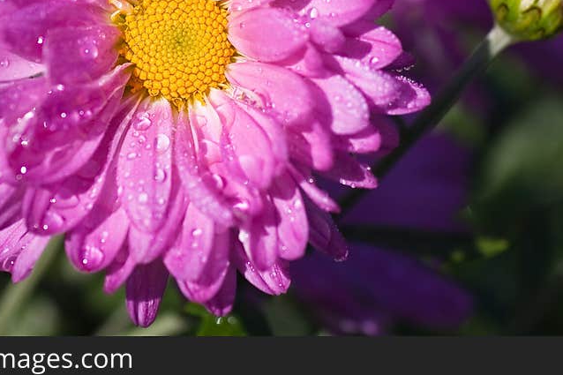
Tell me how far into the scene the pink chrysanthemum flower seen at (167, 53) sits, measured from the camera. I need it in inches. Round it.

6 inches.

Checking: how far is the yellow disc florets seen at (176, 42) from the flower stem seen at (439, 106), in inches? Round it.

1 inch.

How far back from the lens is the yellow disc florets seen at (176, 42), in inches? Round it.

6 inches.

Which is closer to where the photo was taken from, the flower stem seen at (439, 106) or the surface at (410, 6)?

The flower stem seen at (439, 106).

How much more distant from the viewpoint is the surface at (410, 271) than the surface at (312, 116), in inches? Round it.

2 inches.

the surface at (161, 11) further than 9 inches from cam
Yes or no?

No.

